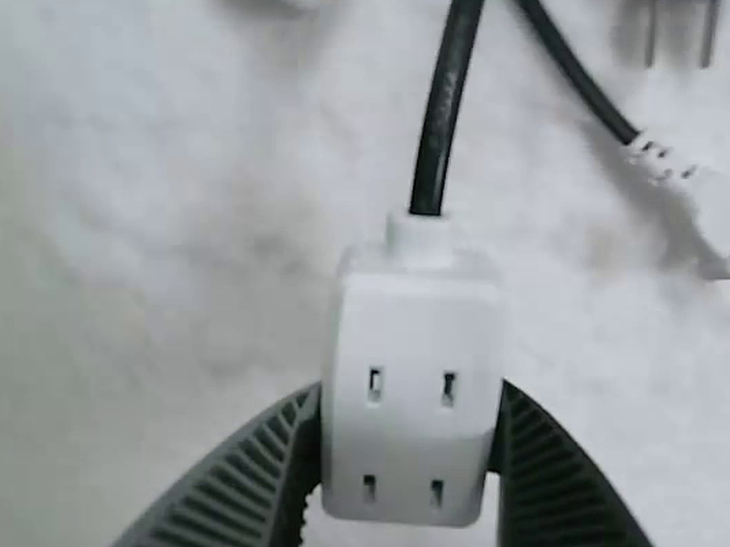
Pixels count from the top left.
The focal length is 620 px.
Comparing how far the white plastic socket block seen at (x=412, y=316) and the surface at (x=119, y=92) are from the camera, the farther is the surface at (x=119, y=92).
The vector from the surface at (x=559, y=471) to the white plastic socket block seen at (x=412, y=316) has a length of 3.2 centimetres.
The surface at (x=473, y=546) is at a depth of 18.7 centimetres.
